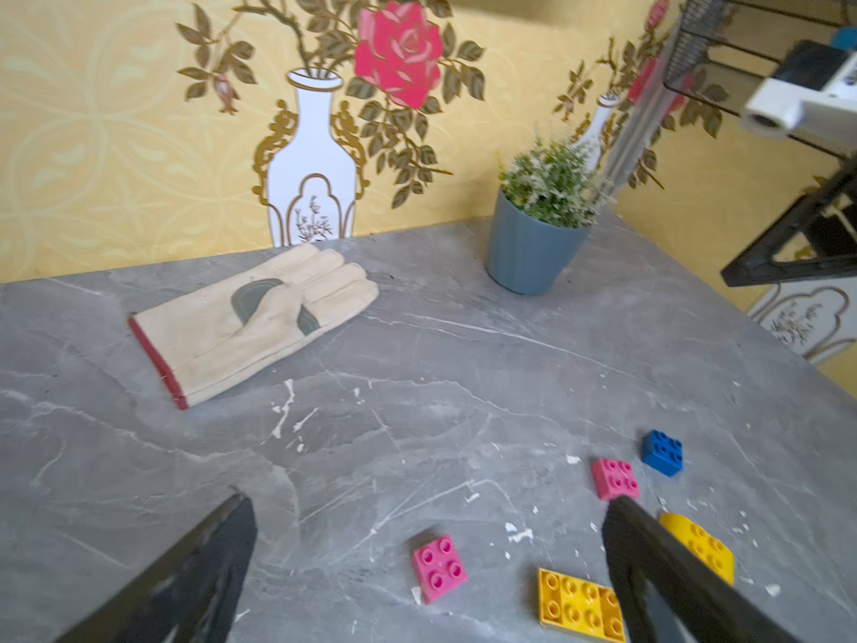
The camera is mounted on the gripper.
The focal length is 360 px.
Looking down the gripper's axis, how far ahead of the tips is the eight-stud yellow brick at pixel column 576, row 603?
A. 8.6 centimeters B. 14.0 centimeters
A
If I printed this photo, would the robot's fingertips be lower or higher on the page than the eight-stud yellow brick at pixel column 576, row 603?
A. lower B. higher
B
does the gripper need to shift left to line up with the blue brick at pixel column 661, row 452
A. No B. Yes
A
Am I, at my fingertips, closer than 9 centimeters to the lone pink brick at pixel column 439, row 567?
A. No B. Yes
A
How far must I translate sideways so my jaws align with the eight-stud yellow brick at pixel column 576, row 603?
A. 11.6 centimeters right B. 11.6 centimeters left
A
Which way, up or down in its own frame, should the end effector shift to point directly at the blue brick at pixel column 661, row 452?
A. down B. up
A
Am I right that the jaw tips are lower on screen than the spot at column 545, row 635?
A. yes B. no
B
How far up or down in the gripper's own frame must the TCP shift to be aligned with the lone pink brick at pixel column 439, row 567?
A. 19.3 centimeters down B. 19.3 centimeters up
A
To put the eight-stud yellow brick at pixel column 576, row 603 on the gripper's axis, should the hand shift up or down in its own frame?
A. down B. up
A
